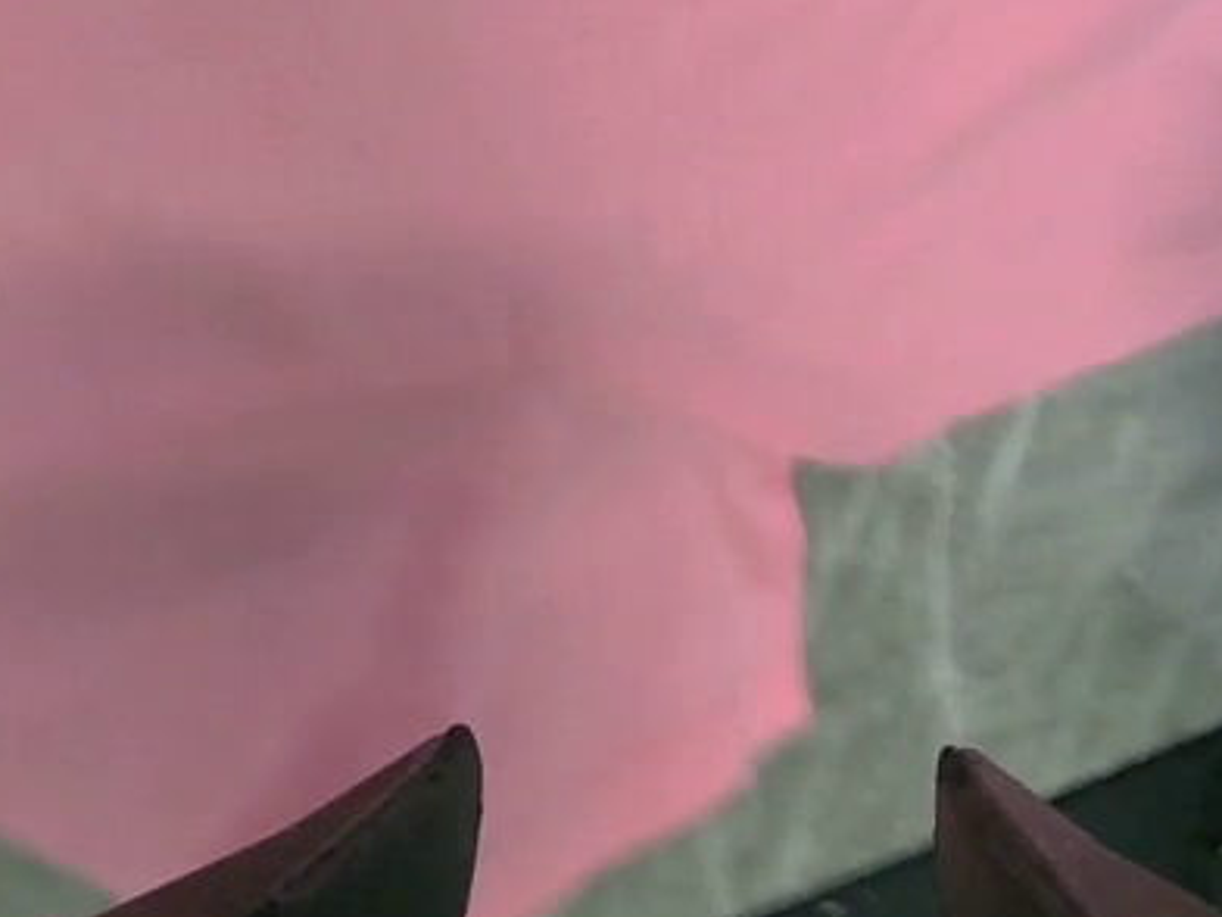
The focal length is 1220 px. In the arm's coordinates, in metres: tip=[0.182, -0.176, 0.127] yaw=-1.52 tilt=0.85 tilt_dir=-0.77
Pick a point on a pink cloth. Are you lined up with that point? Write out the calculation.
Pink cloth: at (325, 288)
Spot straight below the gripper: (333, 552)
Offset right in the image ≈ 0.004 m
Offset up in the image ≈ 0.050 m
Image right, in the arm's axes = (cos(yaw), sin(yaw)) = (cos(-1.52), sin(-1.52)) = (0.051, -0.999)
Image up, in the arm's axes = (-sin(yaw), cos(yaw)) = (0.999, 0.051)
Move = offset right * image right + offset up * image up = 0.004 * (0.051, -0.999) + 0.050 * (0.999, 0.051) = (0.050, -0.001) m
Target = tip + move = (0.182, -0.176) + (0.050, -0.001) = (0.232, -0.177) m
Distance to move = sqrt(0.050^2 + (-0.001)^2) = 0.050 m
Lined up (within 0.02 m)? 0.050 >= 0.02, so no
